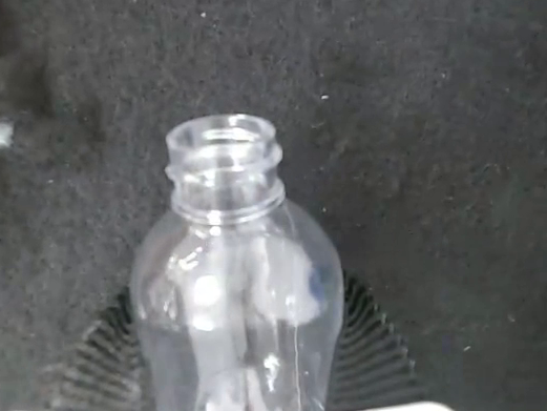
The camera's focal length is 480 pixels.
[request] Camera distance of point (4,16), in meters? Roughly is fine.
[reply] Around 0.12 meters.
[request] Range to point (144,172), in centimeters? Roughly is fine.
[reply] Around 13 centimeters.
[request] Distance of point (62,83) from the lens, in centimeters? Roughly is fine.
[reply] Around 13 centimeters.
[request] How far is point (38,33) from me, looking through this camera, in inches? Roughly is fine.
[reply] Around 5 inches.
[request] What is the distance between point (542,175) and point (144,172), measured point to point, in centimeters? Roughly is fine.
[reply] Around 11 centimeters.
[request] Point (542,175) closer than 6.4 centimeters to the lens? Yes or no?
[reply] No.
